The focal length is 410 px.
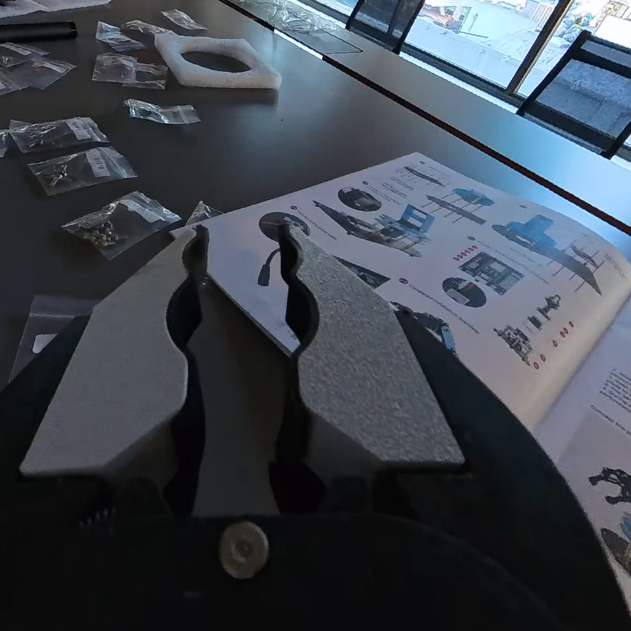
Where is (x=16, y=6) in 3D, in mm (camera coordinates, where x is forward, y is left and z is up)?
(392, 354, 366)

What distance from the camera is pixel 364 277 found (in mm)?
254

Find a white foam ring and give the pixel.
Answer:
[217,61]

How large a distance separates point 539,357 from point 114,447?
0.239m

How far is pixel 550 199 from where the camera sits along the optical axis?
416 mm

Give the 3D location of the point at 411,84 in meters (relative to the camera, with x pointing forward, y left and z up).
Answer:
(0.561, -0.128, 0.325)

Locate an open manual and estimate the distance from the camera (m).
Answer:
(476, 283), 0.274 m

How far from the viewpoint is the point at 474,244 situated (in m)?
0.308

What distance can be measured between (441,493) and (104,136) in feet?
1.075

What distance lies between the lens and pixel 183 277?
10.0 cm

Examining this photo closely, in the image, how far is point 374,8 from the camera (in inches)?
97.05

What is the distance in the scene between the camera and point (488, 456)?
73 millimetres

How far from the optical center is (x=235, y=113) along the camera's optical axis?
368mm

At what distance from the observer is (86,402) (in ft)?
0.229
